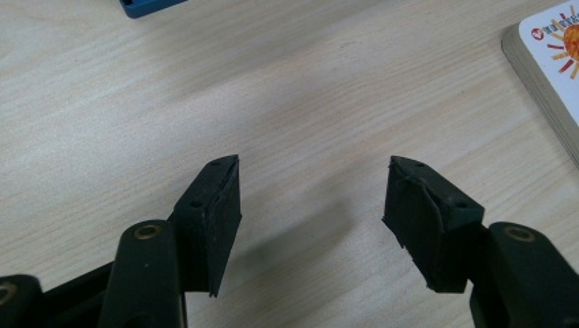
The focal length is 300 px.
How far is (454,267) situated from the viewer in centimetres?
7.3

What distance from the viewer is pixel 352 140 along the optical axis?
13.0cm

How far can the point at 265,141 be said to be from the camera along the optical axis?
124mm

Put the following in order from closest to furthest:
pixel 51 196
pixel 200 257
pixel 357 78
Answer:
pixel 200 257 → pixel 51 196 → pixel 357 78

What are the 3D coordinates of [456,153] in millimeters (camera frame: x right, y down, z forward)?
(78, -5, 136)

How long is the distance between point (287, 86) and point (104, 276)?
0.099 meters

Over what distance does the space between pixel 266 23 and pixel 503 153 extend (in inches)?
5.03

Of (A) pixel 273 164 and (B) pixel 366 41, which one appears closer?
(A) pixel 273 164

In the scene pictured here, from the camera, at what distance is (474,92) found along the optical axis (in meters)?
0.146

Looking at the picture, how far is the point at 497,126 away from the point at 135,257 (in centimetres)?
16.2

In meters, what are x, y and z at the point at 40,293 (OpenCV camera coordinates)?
(-0.046, 0.024, 0.055)

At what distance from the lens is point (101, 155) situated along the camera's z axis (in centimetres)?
11.3

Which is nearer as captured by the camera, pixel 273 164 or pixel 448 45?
pixel 273 164

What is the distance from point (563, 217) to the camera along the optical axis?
0.136 m

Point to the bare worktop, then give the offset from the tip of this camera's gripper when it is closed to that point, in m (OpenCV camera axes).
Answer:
(287, 82), offset (-0.011, -0.043, 0.020)

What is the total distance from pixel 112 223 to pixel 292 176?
0.070 metres

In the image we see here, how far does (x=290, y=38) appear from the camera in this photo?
13.8cm

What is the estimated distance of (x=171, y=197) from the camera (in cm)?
11.3
